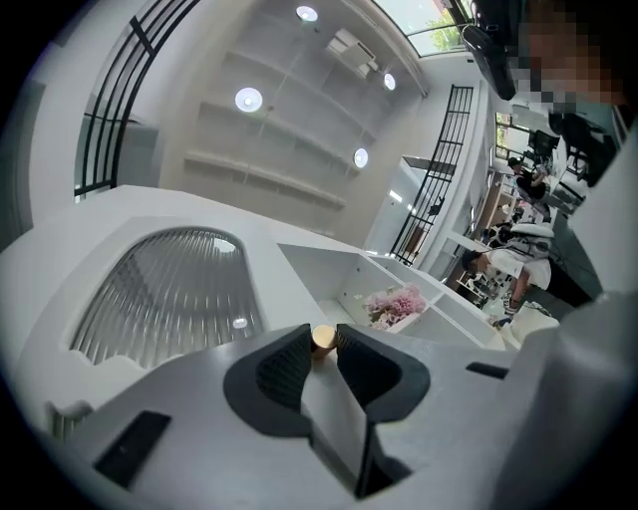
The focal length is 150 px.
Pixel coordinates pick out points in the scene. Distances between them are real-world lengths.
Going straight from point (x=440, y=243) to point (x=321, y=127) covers 14.9 feet.
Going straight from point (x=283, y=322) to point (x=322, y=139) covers 16.4 feet.
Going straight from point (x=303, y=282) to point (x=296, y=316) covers 1.2 feet.
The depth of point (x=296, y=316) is 0.5 feet.
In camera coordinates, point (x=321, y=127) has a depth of 11.8 feet.
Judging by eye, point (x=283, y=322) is 0.4 feet from the camera.
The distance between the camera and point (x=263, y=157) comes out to 11.3 feet.
